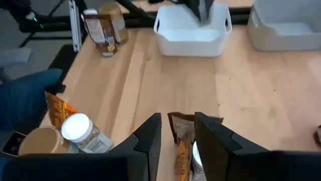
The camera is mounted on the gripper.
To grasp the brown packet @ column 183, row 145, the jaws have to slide right.
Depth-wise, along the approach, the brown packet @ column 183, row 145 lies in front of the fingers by 97 mm.
